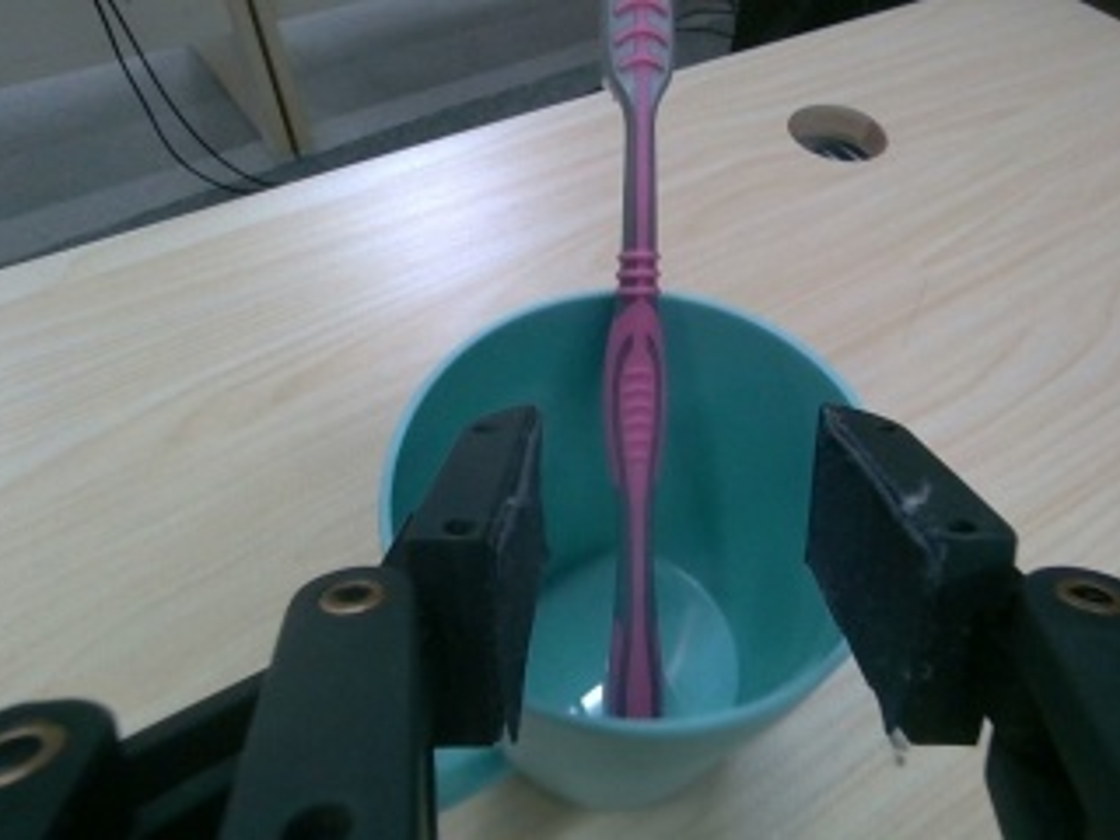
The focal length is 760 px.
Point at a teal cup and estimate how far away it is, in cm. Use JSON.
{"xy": [775, 435], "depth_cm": 16.3}
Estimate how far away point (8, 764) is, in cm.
5.3
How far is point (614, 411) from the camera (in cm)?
15.3
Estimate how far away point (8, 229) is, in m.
1.262
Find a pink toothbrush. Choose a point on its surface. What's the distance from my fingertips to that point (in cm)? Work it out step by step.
Where the fingertips would meet: pixel (670, 470), depth ≈ 11.4 cm
Pink toothbrush: pixel (635, 435), depth ≈ 15.2 cm
Forward = object depth − fingertip depth = 15.2 − 11.4 = 3.8 cm
Right of the fingertips ≈ -0.4 cm
Down from the fingertips ≈ -0.4 cm
Total distance = √(forward² + right² + down²) = √(3.8² + (-0.4)² + (-0.4)²) = 3.8 cm
